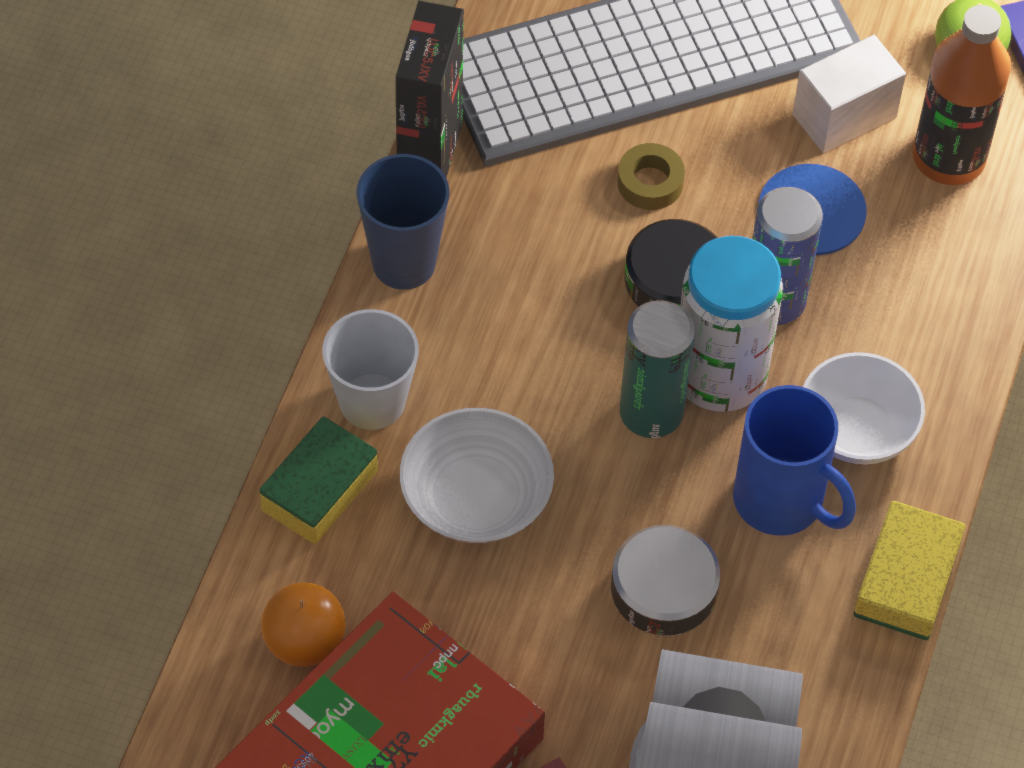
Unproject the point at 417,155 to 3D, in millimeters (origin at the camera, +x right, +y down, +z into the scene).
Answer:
(-80, -193, 2623)

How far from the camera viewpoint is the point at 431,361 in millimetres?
2584

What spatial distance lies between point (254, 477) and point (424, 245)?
0.776 feet

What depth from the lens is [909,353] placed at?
259.8 centimetres

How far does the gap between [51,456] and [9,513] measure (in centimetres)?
8.6

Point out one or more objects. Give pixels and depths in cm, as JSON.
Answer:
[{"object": "sponge", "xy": [909, 570], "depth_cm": 245.5}]

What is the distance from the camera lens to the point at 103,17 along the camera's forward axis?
12.817ft

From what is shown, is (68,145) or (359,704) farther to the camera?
(68,145)

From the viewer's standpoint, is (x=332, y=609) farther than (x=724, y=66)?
No

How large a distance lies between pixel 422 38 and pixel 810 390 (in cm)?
43.7

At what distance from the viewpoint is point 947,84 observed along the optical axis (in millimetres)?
2580

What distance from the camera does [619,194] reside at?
2676 mm

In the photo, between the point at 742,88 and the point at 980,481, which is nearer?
the point at 980,481

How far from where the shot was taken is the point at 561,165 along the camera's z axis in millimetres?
2690

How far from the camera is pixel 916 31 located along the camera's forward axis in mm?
2775

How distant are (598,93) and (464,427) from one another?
0.36 m

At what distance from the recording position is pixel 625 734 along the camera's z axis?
241.1 cm

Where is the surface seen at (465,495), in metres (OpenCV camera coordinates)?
(-0.038, 0.090, 2.514)
